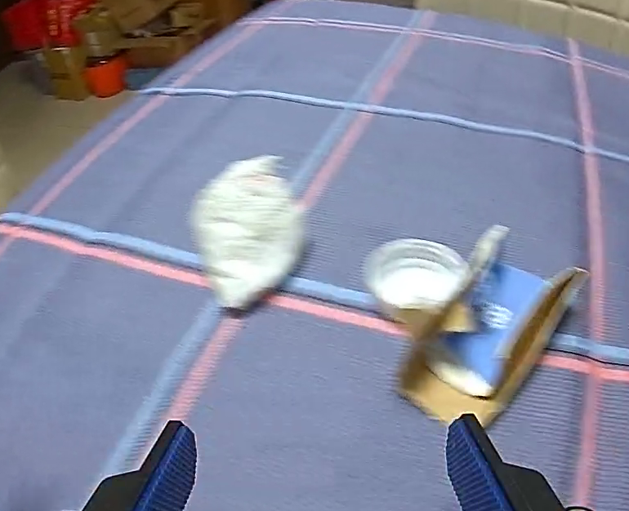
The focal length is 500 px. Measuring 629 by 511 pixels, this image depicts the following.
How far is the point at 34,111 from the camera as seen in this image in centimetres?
225.3

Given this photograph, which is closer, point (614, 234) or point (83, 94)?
point (614, 234)

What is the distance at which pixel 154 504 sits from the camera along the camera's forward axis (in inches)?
3.30

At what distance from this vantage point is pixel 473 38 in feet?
1.369

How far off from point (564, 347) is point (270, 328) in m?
0.120

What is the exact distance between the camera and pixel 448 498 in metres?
0.145

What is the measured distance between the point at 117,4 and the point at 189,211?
216.7 cm

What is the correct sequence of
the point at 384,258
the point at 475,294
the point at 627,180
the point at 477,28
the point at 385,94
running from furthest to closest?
1. the point at 477,28
2. the point at 385,94
3. the point at 627,180
4. the point at 384,258
5. the point at 475,294

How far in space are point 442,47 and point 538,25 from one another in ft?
0.798

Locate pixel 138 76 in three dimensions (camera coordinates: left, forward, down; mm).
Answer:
(829, 2177, -861)

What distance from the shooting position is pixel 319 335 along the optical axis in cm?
19.6

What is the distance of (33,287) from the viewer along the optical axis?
8.98 inches

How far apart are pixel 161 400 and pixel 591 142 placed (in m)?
0.295

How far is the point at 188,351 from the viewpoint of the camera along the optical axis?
0.195m

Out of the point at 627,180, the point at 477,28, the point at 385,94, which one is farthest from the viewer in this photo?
the point at 477,28

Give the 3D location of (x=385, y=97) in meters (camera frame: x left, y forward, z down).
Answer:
(-0.049, 0.334, -0.110)

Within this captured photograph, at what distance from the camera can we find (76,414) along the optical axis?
0.176 metres

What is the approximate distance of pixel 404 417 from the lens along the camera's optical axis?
0.168 m

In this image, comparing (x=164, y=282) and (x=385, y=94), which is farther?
(x=385, y=94)

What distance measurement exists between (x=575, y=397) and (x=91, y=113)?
235.3cm

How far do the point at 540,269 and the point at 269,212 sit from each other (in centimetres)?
12.4

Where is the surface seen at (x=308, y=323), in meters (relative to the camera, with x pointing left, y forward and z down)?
(0.002, 0.200, 0.027)

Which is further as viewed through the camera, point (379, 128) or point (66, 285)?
point (379, 128)
